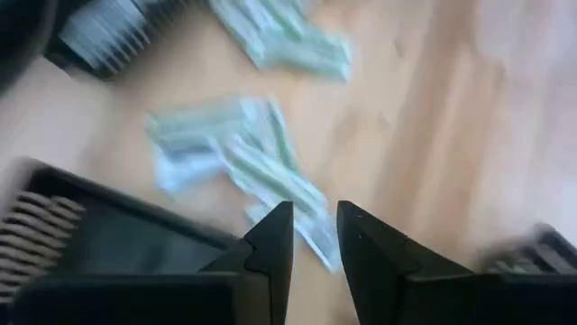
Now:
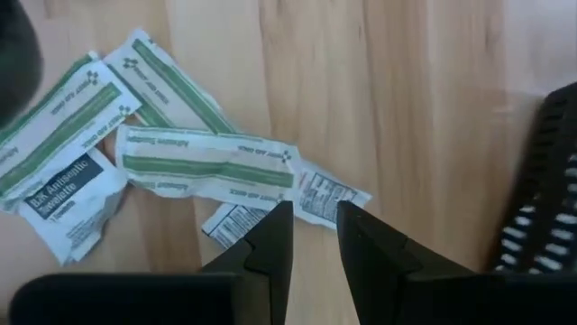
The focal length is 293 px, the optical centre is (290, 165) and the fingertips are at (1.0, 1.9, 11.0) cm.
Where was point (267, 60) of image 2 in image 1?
[331, 147]
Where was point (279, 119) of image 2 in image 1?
[324, 182]
